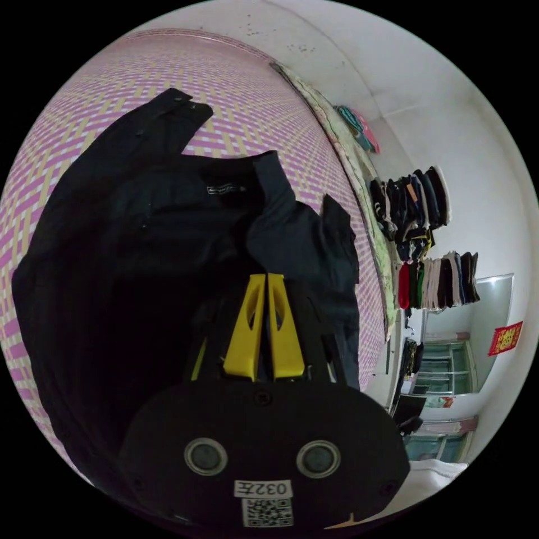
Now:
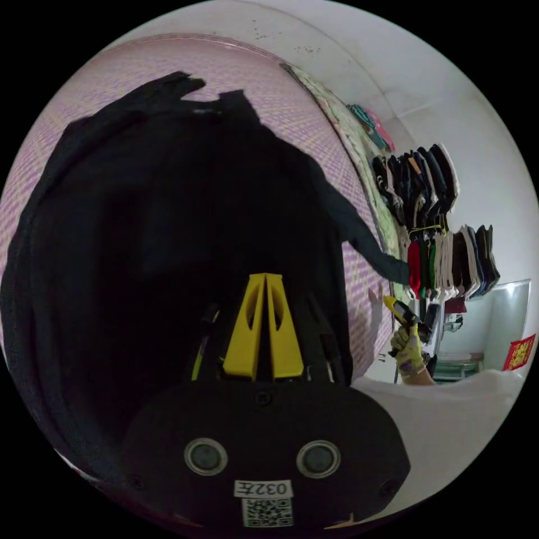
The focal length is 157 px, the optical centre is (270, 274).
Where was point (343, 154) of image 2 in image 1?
[347, 184]
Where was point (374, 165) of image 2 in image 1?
[372, 188]
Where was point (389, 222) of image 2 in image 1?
[384, 250]
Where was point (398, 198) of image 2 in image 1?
[394, 225]
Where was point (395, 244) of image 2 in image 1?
[388, 270]
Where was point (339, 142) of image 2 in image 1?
[341, 167]
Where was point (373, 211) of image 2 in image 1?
[372, 244]
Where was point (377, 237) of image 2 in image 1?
[375, 269]
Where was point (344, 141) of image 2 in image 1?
[345, 166]
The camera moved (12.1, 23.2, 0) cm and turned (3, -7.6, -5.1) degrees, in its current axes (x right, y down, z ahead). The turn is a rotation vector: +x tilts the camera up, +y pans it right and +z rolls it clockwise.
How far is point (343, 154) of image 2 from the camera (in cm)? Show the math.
Match in image 1: (347, 184)
Lens distortion: too large to triangulate
Depth by eye ≈ 59.5 cm
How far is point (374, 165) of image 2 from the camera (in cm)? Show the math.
Match in image 1: (372, 188)
Lens distortion: too large to triangulate
Depth by eye ≈ 65.6 cm
